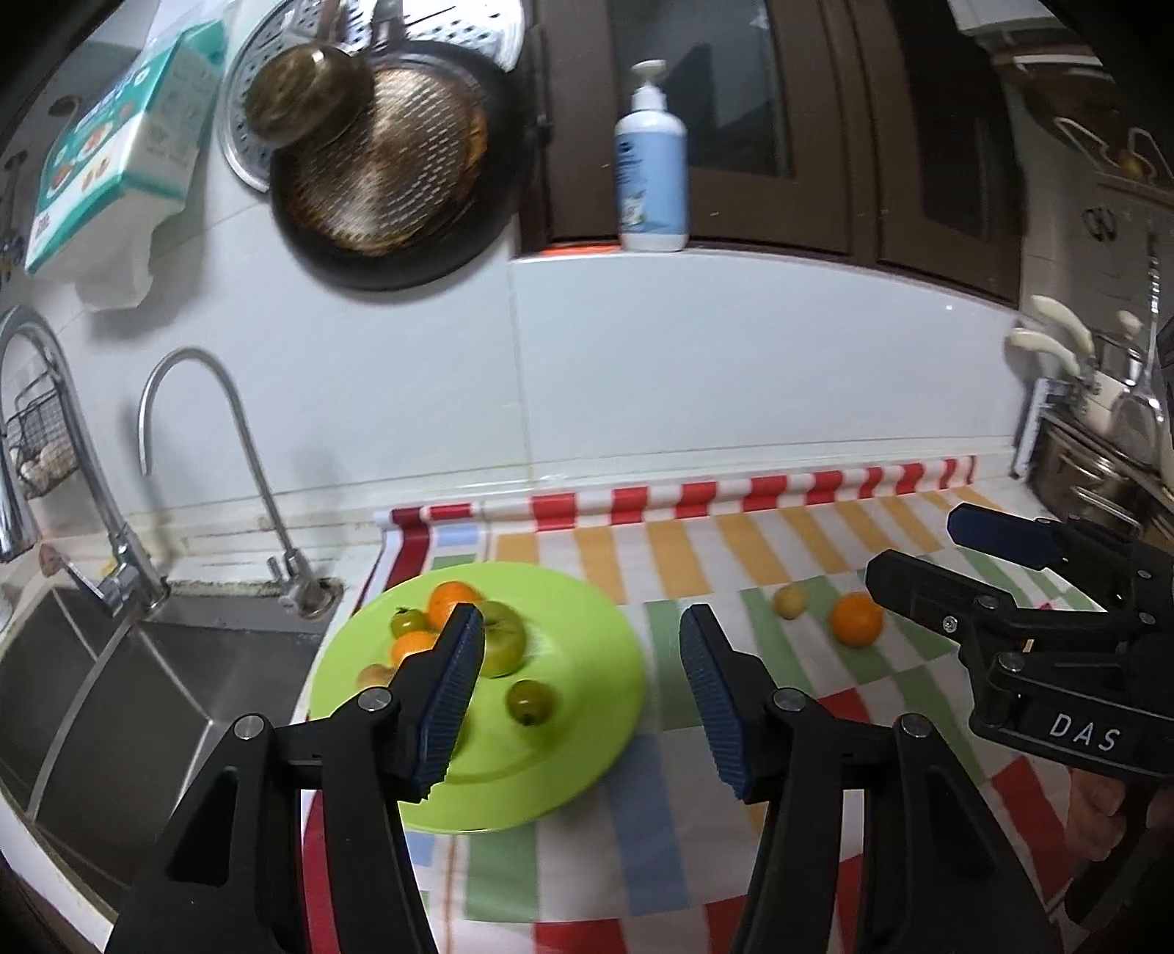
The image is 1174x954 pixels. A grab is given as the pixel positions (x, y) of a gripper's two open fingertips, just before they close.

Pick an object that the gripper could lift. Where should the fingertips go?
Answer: [[764, 612], [810, 606]]

